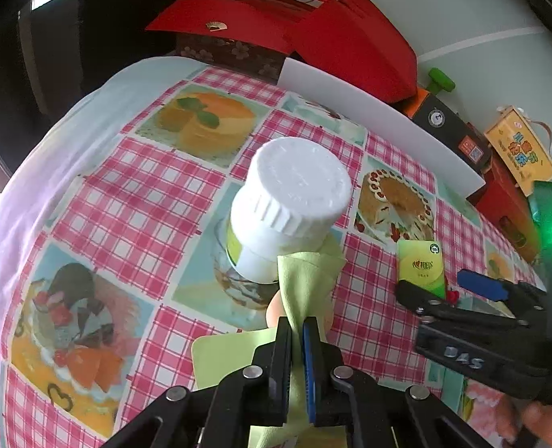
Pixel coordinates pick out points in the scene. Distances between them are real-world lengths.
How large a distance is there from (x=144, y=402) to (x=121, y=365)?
30mm

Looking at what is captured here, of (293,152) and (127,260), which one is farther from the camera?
(127,260)

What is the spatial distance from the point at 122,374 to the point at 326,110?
363mm

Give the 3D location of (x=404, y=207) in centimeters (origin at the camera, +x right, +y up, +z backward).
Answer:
(15.2, 2.3, -26.6)

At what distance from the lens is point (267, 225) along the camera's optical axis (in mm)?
114

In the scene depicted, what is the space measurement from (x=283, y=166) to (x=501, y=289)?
0.204 meters

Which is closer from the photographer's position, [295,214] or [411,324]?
[295,214]

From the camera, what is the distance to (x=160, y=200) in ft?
0.633

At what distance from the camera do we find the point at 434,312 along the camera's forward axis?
0.123m

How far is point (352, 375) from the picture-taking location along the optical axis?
2.56 inches

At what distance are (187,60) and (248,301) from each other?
1.186 feet

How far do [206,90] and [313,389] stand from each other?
12.62 inches

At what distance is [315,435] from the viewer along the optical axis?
133 millimetres

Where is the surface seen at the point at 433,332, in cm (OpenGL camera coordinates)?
(8.4, -5.6, -10.3)

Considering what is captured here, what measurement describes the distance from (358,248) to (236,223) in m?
0.134

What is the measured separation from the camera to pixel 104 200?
0.577ft

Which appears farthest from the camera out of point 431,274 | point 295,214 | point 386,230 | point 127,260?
point 386,230

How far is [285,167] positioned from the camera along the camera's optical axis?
0.111 metres

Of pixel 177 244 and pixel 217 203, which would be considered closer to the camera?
pixel 177 244

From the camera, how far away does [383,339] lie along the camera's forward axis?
18.4cm

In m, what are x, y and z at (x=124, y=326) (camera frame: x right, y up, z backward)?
(-0.110, -0.068, -0.142)

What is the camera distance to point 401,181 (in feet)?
0.928

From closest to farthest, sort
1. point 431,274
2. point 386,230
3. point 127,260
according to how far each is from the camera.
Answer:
point 127,260, point 431,274, point 386,230
